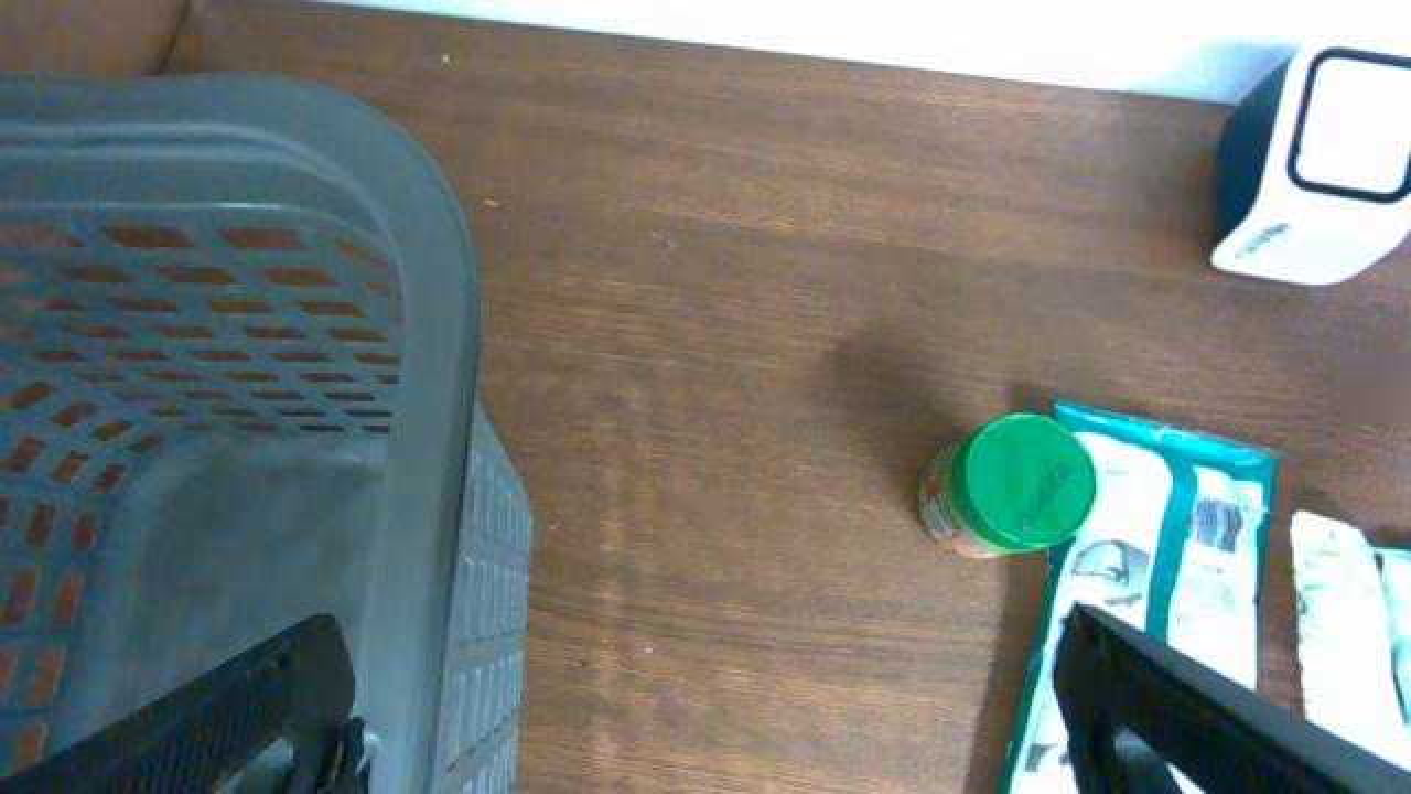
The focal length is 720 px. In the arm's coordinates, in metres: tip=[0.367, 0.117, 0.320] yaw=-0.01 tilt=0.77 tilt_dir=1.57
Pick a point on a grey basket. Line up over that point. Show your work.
Grey basket: at (256, 473)
Spot straight below the gripper: (707, 638)
Error right in the image ≈ -0.264 m
Error up in the image ≈ 0.087 m
Image right, in the arm's axes = (cos(yaw), sin(yaw)) = (cos(-0.01), sin(-0.01)) = (1.000, -0.010)
Image up, in the arm's axes = (-sin(yaw), cos(yaw)) = (0.010, 1.000)
Move = error right × image right + error up × image up = -0.264 × (1.000, -0.010) + 0.087 × (0.010, 1.000) = (-0.263, 0.090) m
Goal = tip + move = (0.367, 0.117) + (-0.263, 0.090) = (0.104, 0.207) m
Distance to move = √((-0.263)² + 0.090²) = 0.278 m
Lined up already (within 0.02 m)? 0.278 ≥ 0.02, so no
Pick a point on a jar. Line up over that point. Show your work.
Jar: at (1010, 481)
Spot straight below the gripper: (707, 638)
Error right in the image ≈ 0.150 m
Error up in the image ≈ 0.076 m
Image right, in the arm's axes = (cos(yaw), sin(yaw)) = (cos(-0.01), sin(-0.01)) = (1.000, -0.010)
Image up, in the arm's axes = (-sin(yaw), cos(yaw)) = (0.010, 1.000)
Move = error right × image right + error up × image up = 0.150 × (1.000, -0.010) + 0.076 × (0.010, 1.000) = (0.151, 0.074) m
Goal = tip + move = (0.367, 0.117) + (0.151, 0.074) = (0.518, 0.191) m
Distance to move = √(0.151² + 0.074²) = 0.168 m
Lined up already (within 0.02 m)? 0.168 ≥ 0.02, so no
